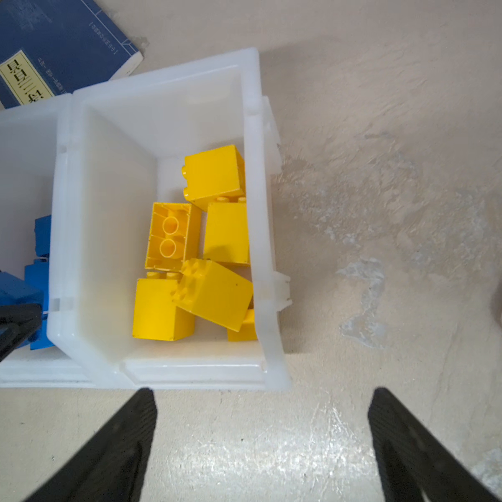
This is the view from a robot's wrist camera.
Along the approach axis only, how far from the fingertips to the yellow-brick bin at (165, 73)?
Around 12.7cm forward.
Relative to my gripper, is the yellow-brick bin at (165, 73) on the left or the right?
Should be left.
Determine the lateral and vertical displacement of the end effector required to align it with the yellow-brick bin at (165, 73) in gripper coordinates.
Shift 5.4cm left and 9.8cm up.
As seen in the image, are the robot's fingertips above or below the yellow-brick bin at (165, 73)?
In the image, the robot's fingertips are below the yellow-brick bin at (165, 73).
